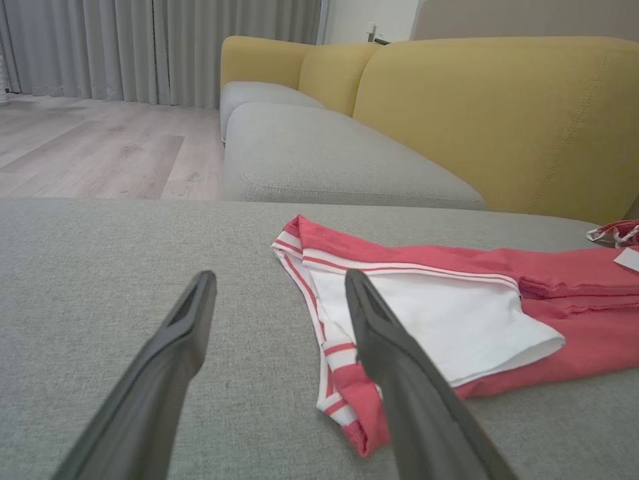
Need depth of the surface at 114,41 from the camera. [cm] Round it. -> 283 centimeters
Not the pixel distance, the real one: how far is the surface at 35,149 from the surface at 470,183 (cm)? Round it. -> 197 centimeters
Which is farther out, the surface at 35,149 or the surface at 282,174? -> the surface at 35,149
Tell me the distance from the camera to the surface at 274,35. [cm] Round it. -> 323 centimeters
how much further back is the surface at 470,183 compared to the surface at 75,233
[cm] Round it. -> 61 centimeters
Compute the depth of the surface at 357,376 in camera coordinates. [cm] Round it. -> 17 centimeters
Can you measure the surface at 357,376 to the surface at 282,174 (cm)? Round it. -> 50 centimeters
